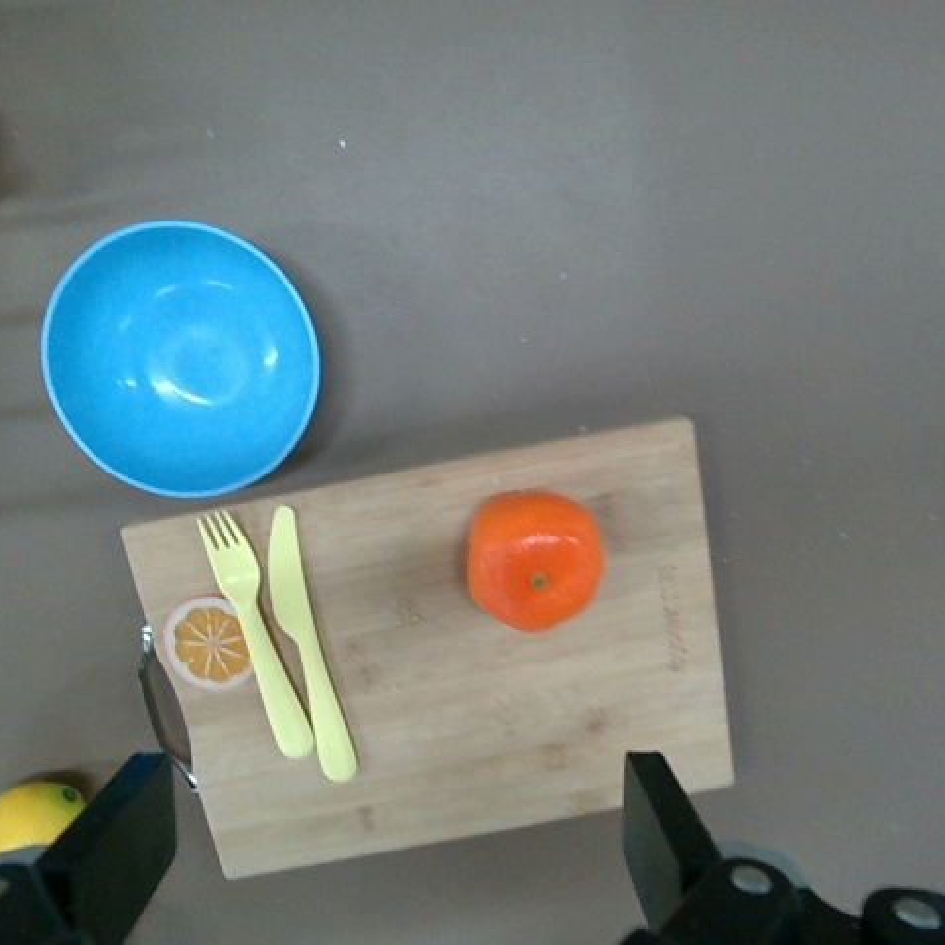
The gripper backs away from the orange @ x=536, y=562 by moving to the left.
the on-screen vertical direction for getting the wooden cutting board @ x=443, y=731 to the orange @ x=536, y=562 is up
